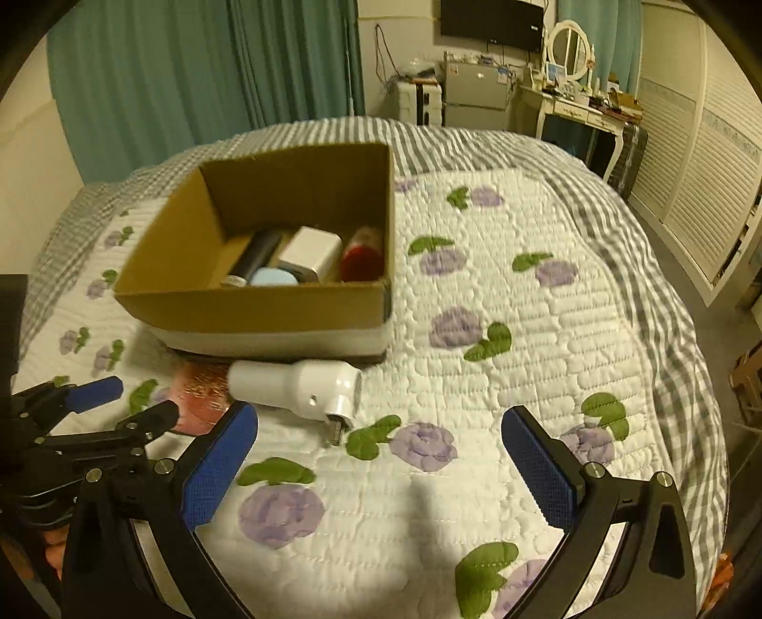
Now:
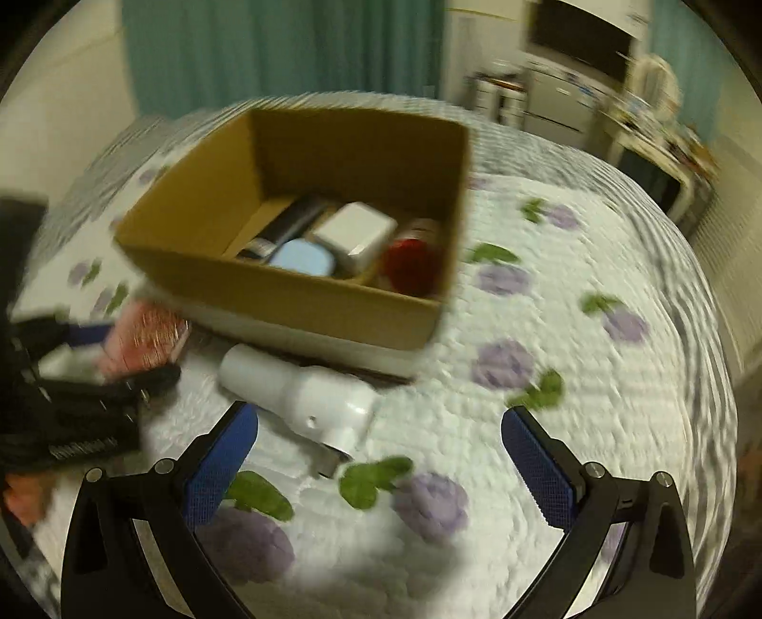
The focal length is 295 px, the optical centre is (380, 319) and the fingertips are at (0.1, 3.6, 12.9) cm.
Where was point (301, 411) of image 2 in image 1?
[302, 395]
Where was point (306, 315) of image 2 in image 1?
[286, 319]
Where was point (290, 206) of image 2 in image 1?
[251, 241]
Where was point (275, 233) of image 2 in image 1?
[245, 265]
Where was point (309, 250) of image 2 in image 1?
[278, 273]
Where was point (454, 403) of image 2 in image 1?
[422, 366]
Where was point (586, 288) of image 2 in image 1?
[515, 251]
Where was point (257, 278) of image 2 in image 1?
[241, 298]
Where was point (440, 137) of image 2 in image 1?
[365, 158]
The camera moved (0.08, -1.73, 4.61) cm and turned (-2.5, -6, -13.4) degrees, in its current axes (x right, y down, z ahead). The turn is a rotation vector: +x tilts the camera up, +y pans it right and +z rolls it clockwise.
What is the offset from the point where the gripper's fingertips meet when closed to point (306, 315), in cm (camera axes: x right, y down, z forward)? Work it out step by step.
In image 1: (286, 319)
Lens distortion: small
Corrected for the turn = (286, 319) rotated by (2.5, 6, 13.4) degrees = (323, 289)
Parallax in y = 289 - 315 = -26 px
Pixels from centre = 289 - 319 = -30 px
Depth = (focal length × move down - pixels from centre × move ahead) / parallax = (295 × (-1.73) - (-30) × 4.61) / (-26) = (-510.35 - (-138.3)) / (-26) = -372.05 / (-26) = 14.3 cm
Right of the camera = (x - centre x) × depth / focal length = (306 - 380) × 14.3 / 295 = -3.6 cm
Down from the camera = (y - centre y) × depth / focal length = (315 - 319) × 14.3 / 295 = -0.2 cm
From the fingertips = (right, down, depth) - fingertips = (-3.6, -0.2, 14.3) - (0.1, 3.6, 12.9) = (-3.7, -3.8, 1.4) cm
Would closing now pinch that exact spot? no
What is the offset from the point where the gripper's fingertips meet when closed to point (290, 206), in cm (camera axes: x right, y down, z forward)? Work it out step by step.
In image 1: (251, 241)
Lens distortion: too large to triangulate
Estimated depth ≈ 27.3 cm
Right of the camera ≈ -9.1 cm
Down from the camera ≈ -11.5 cm
From the fingertips = (right, down, depth) - fingertips = (-9.1, -11.5, 27.3) - (0.1, 3.6, 12.9) = (-9.2, -15.1, 14.4) cm
Would closing now pinch that exact spot? no
